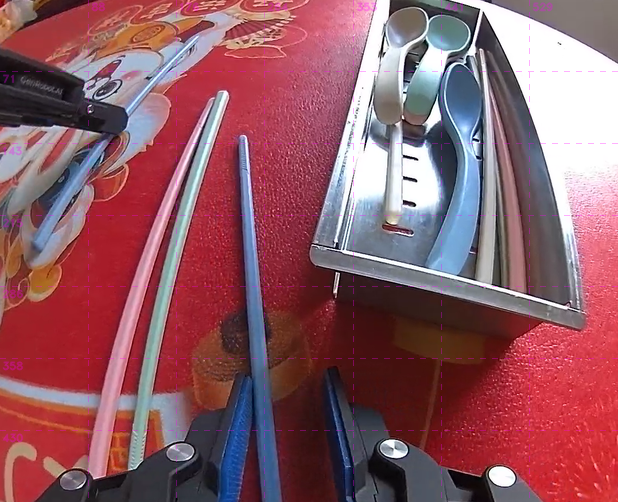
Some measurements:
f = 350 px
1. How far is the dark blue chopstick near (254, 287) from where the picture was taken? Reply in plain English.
I'd say 0.14 m.
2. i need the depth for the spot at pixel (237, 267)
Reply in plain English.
Estimated at 0.15 m.
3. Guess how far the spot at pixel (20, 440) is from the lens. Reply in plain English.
Roughly 0.11 m from the viewpoint.
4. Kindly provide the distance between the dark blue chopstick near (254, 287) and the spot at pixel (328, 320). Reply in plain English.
~0.03 m
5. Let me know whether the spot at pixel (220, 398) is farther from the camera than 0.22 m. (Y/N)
N
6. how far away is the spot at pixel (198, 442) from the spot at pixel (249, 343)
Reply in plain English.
Around 0.06 m.
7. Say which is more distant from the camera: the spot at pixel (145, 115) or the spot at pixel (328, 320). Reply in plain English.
It would be the spot at pixel (145, 115).
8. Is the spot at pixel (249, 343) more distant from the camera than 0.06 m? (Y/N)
Y
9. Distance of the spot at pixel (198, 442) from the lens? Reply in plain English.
Around 0.08 m.
